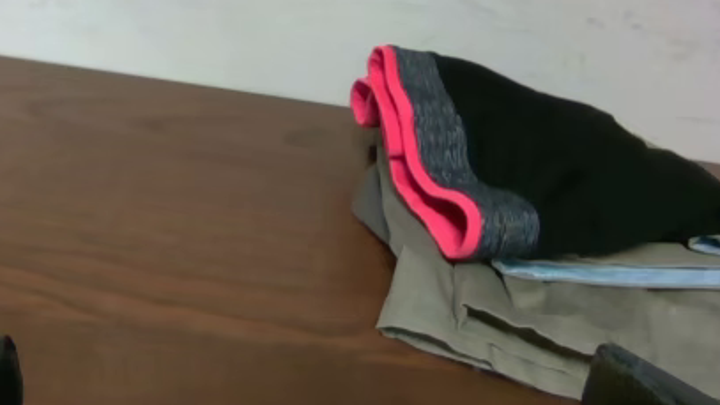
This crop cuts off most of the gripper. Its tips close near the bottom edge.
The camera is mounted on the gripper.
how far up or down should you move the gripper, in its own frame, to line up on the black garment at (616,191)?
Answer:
95 mm down
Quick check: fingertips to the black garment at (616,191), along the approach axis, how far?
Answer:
roughly 273 mm
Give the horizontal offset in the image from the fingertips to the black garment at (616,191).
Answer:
207 mm to the right
